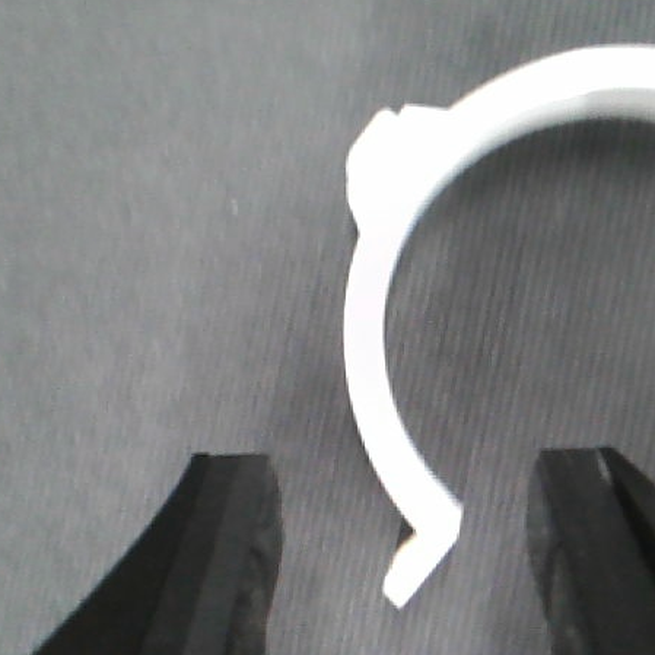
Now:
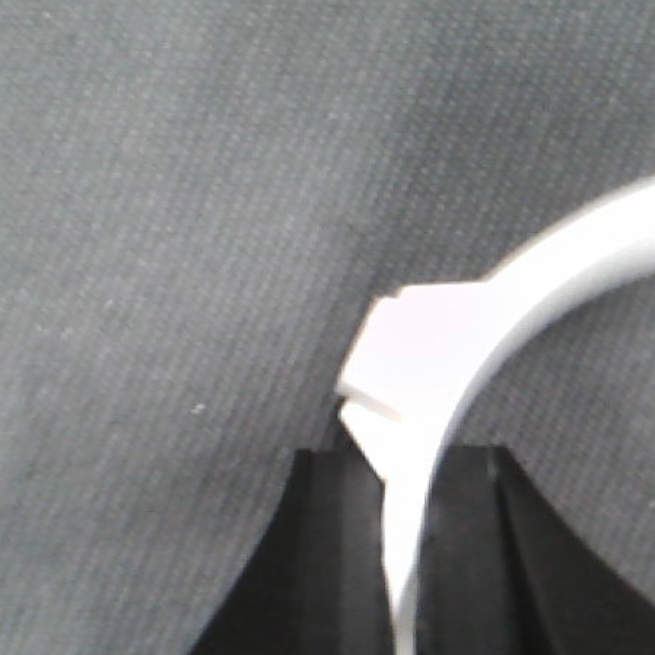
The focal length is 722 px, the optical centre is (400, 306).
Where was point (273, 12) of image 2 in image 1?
out of view
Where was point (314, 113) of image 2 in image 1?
[323, 22]
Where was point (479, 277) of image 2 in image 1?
[447, 107]
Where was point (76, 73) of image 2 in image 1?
[166, 31]
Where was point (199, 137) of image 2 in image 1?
[250, 55]
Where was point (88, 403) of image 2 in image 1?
[203, 244]
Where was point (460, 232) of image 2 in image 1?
[434, 80]
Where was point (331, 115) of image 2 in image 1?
[335, 21]
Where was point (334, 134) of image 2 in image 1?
[339, 33]
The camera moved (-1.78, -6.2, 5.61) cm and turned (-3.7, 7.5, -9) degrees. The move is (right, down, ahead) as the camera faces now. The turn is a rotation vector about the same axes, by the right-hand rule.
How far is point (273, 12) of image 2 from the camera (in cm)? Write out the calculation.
In image 1: out of view, so can't triangulate
Depth by eye ≈ 14.9 cm
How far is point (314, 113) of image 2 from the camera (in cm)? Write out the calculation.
In image 1: (323, 22)
Lens distortion: small
With the camera's turn undone = (323, 22) rotated by (3.7, -7.5, 9) degrees = (274, -56)
Shift in y = -56 - 113 = -169 px
Pixels from centre = -56 - 306 = -362 px
Depth = (focal length · move down - pixels from centre · move ahead) / shift = (722 · (-6.2) - (-362) · 5.61) / (-169) = (-4476.4 - (-2030.82)) / (-169) = -2445.58 / (-169) = 14.5 cm
